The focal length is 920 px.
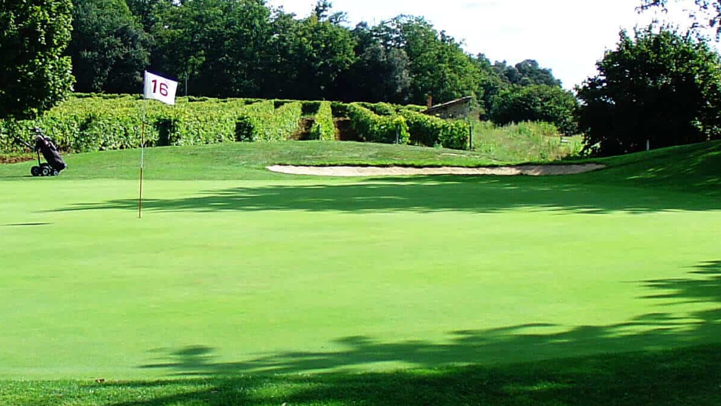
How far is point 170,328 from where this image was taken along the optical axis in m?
6.64

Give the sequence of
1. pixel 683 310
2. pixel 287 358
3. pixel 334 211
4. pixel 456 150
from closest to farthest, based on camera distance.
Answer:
pixel 287 358 < pixel 683 310 < pixel 334 211 < pixel 456 150

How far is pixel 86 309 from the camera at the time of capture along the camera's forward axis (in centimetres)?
731

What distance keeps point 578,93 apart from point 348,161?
37.0ft

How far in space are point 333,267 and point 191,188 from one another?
14301mm

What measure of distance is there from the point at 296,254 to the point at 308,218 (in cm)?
419

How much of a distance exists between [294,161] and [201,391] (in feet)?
104

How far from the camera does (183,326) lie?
22.0 feet

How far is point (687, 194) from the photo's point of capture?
2075cm

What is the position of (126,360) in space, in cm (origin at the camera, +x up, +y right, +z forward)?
(-98, -147, 572)

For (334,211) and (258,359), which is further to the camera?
(334,211)

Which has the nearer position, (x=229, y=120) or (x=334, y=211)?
(x=334, y=211)

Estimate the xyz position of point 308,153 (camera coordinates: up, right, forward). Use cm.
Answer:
(211, -223, 3886)

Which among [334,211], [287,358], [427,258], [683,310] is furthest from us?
[334,211]

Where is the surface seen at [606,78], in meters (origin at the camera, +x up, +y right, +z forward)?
(5.18, 10.22, 38.77)

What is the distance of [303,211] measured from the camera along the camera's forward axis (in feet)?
51.1

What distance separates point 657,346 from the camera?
5.78m

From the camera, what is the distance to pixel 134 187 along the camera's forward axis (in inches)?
911

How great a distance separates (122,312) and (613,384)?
3977 millimetres

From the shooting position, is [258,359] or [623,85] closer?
[258,359]

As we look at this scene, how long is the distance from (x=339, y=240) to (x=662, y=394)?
7.07m

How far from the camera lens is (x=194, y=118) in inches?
2049

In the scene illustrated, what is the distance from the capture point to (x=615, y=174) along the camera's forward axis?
2685cm
